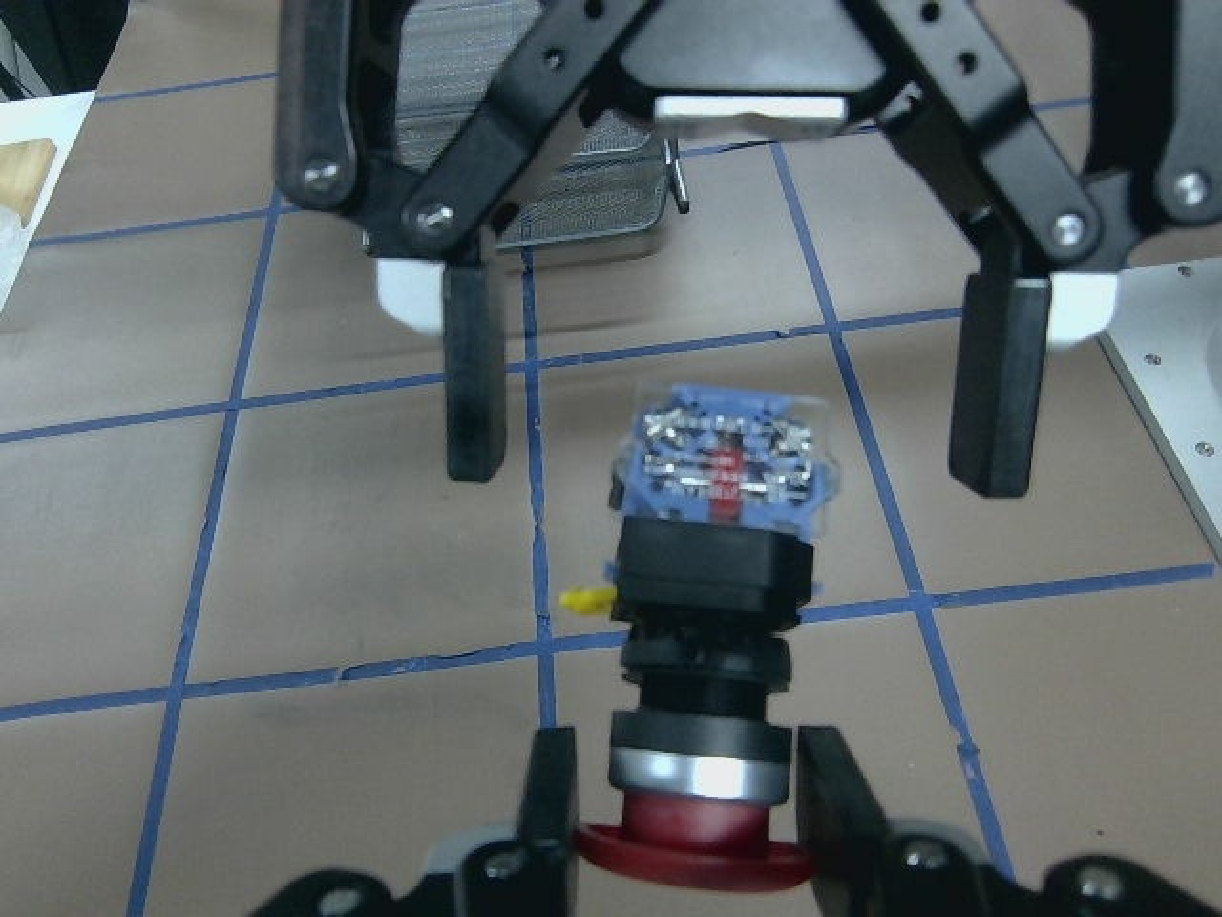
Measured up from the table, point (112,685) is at 0.00 m.
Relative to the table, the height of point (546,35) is 0.45 m.
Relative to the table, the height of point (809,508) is 0.40 m.
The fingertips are 0.36 m off the table.
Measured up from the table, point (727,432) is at 0.41 m.
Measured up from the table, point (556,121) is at 0.44 m.
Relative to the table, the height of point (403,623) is 0.00 m.
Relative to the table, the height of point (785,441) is 0.40 m.
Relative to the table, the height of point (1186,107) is 0.44 m.
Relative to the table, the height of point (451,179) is 0.44 m.
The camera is 0.53 m above the table.
